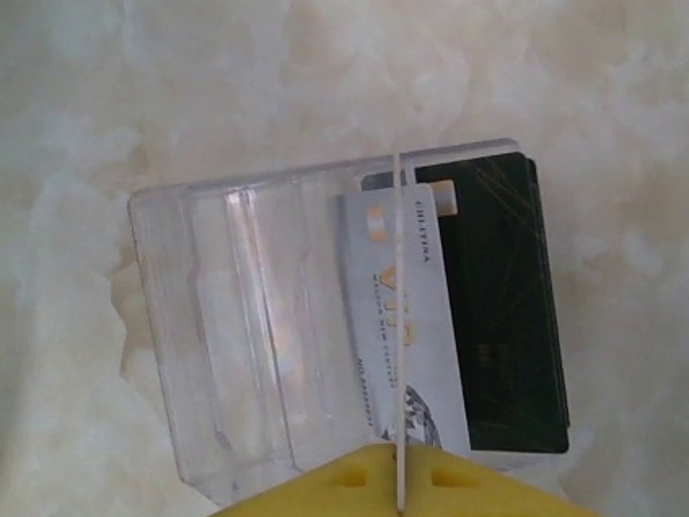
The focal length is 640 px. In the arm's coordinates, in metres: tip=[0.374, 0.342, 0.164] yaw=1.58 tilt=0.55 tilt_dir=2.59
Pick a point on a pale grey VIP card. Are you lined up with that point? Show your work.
Pale grey VIP card: at (435, 418)
Going straight down, the gripper lands at: (265, 338)
Error right in the picture ≈ 0.044 m
Error up in the picture ≈ -0.019 m
Picture right, in the arm's axes = (cos(yaw), sin(yaw)) = (cos(1.58), sin(1.58)) = (-0.009, 1.000)
Picture up, in the arm's axes = (-sin(yaw), cos(yaw)) = (-1.000, -0.009)
Move = error right × picture right + error up × picture up = 0.044 × (-0.009, 1.000) + (-0.019) × (-1.000, -0.009) = (0.019, 0.044) m
New position = tip + move = (0.374, 0.342) + (0.019, 0.044) = (0.393, 0.386) m
Length of the move = √(0.019² + 0.044²) = 0.048 m
Lined up (within 0.02 m)? 0.048 ≥ 0.02, so no
